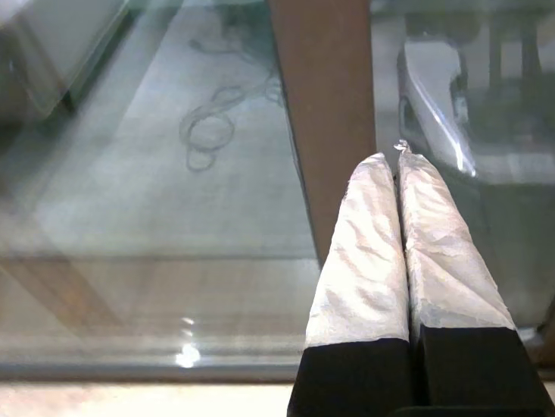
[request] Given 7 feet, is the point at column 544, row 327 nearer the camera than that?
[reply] Yes
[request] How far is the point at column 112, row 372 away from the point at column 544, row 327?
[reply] 3.2 feet
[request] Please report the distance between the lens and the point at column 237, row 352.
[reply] 3.6 feet
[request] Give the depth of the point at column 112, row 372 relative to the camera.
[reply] 4.0 feet
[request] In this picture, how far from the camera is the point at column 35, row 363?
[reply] 4.1 feet
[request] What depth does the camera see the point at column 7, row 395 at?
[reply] 4.2 feet
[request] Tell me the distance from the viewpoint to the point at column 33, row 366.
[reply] 4.2 feet
